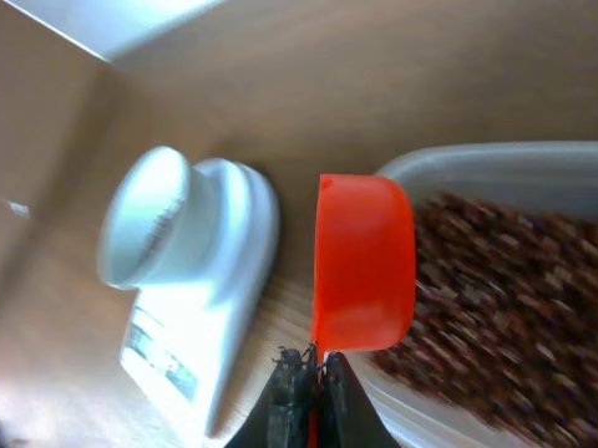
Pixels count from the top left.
Operator: Please report the distance between the lens and the spot at (x=25, y=306). I need it in millimeters.
Robot: 756
Operator: Please report the distance between the lens and the spot at (x=275, y=72). I need it in millimeters.
Robot: 449
Operator: Please report the distance between the lens and the spot at (x=82, y=204). I need it in millimeters.
Robot: 747
Operator: Please report the distance between the lens and the spot at (x=82, y=337). I need it in millimeters.
Robot: 545
Operator: Please report the distance between the lens and the spot at (x=257, y=411). I need it in millimeters.
Robot: 65
Operator: Please report the distance between the lens and the spot at (x=253, y=283). I need it in millimeters.
Robot: 323
Operator: please estimate depth for the spot at (x=333, y=56)
I need it in millimeters.
Robot: 388
Operator: So how far is the spot at (x=82, y=204) from the spot at (x=253, y=283)? I need it in millimeters.
Robot: 557
